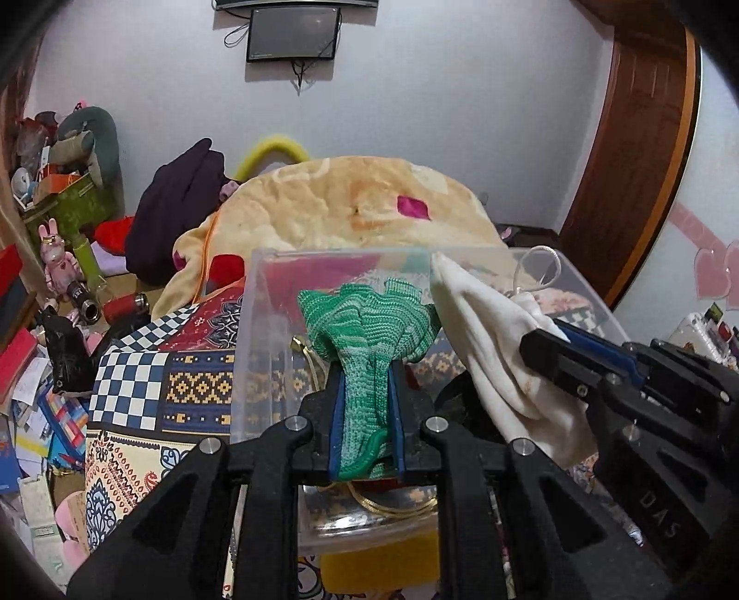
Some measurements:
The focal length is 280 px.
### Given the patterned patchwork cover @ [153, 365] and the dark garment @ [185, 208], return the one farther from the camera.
the dark garment

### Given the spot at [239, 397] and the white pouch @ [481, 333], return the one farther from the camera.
the white pouch @ [481, 333]

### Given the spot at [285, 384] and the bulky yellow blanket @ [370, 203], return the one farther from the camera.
the bulky yellow blanket @ [370, 203]

